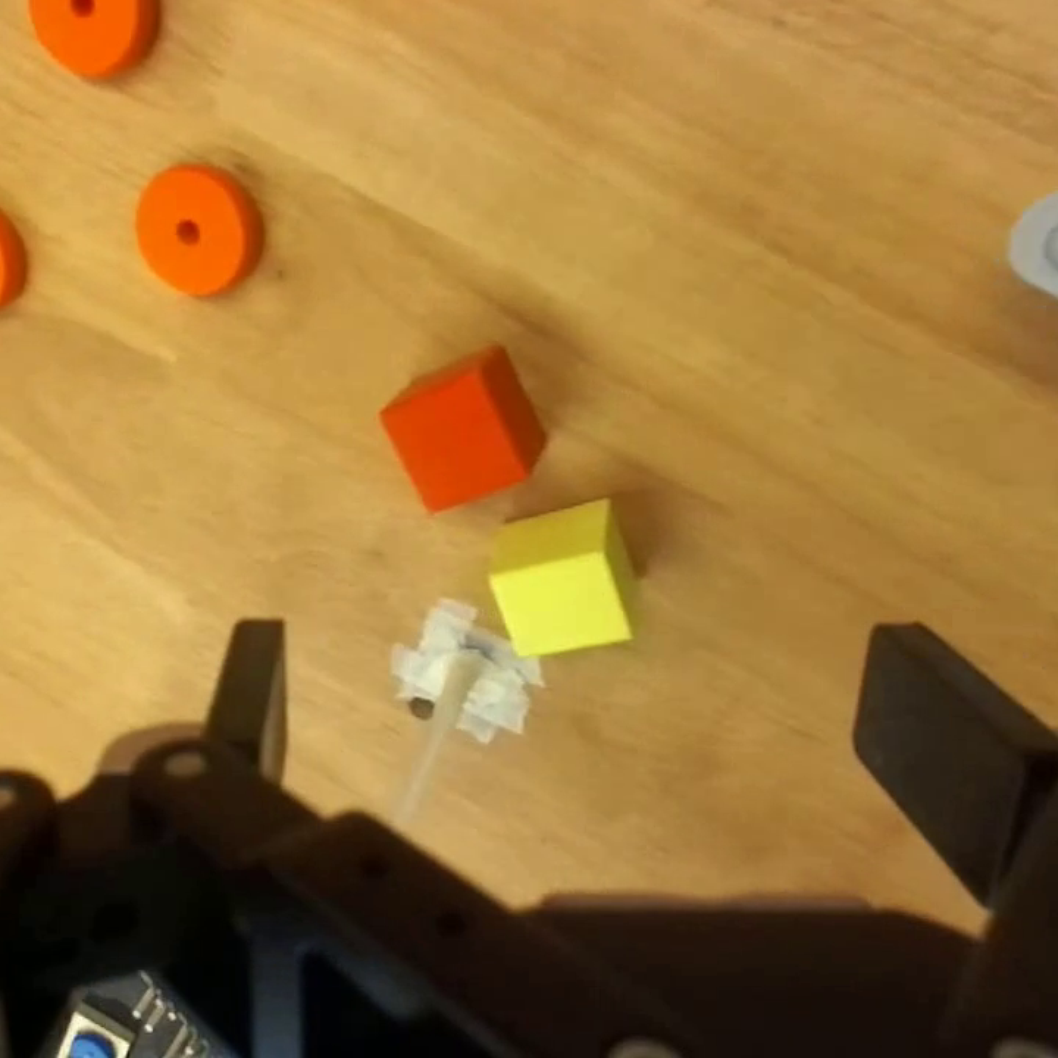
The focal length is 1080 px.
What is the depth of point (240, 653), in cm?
14.4
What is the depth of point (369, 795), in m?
0.39
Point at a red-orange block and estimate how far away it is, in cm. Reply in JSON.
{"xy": [462, 440], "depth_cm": 28.9}
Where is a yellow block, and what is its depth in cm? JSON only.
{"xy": [563, 595], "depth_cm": 29.9}
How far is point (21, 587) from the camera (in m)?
0.40
